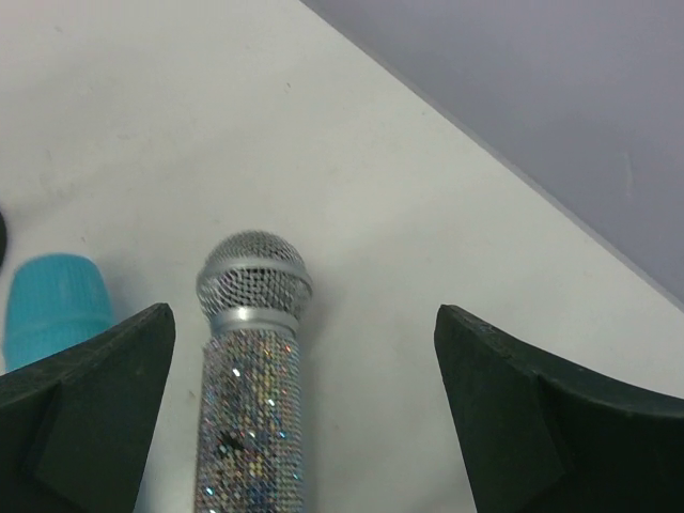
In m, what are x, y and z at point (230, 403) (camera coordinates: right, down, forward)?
(-0.042, 0.055, 0.171)

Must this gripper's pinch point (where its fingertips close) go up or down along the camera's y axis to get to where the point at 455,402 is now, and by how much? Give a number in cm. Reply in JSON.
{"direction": "down", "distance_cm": 2.3}

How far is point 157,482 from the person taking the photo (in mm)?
191

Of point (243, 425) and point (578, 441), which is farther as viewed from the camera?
point (243, 425)

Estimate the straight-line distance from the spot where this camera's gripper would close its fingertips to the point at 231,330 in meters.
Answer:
0.054

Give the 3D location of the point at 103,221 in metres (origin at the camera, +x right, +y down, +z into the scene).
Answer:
(-0.139, -0.020, 0.262)

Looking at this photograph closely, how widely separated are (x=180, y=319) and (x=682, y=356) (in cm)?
24.5

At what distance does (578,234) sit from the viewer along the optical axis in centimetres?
26.6

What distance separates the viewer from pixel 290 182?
28.0cm

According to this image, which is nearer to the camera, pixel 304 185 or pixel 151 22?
pixel 304 185

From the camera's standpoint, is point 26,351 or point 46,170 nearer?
point 26,351

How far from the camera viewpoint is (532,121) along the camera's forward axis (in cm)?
31.0

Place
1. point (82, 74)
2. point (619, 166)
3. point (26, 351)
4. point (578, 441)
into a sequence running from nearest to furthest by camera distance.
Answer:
point (578, 441), point (26, 351), point (619, 166), point (82, 74)

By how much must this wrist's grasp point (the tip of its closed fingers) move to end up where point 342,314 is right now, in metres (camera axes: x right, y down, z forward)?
(0.012, 0.011, 0.086)

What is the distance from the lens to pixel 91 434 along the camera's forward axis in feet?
0.292

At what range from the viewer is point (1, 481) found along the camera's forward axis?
0.206 feet

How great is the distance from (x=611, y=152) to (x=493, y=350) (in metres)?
0.226

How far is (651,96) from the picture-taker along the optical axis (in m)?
0.245

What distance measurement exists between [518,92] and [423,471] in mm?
242

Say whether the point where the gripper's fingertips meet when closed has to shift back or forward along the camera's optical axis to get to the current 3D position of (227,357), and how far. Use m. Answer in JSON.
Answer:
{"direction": "forward", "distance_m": 0.033}

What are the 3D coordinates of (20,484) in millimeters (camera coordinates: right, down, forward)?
(-49, 35, 67)

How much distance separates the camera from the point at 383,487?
19.4 centimetres

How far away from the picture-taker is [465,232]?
26.4 centimetres

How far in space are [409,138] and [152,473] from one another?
237 mm

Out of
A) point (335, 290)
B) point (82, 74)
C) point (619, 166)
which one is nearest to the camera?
point (335, 290)

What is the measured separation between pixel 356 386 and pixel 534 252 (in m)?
0.123

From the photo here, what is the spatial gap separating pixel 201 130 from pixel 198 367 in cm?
16.2
